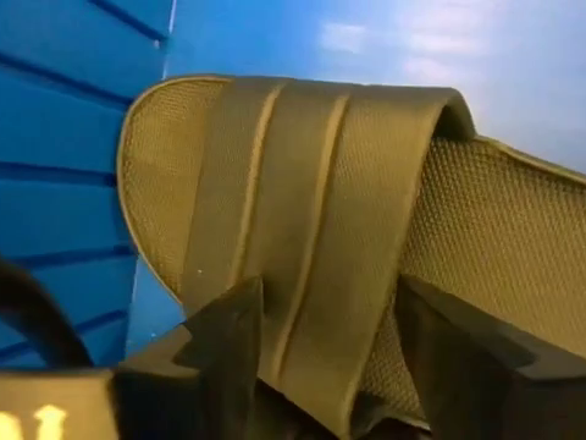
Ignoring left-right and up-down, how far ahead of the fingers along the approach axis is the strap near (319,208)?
Approx. 0.3 inches.
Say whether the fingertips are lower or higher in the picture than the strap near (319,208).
Lower.
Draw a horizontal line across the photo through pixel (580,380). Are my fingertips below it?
No.
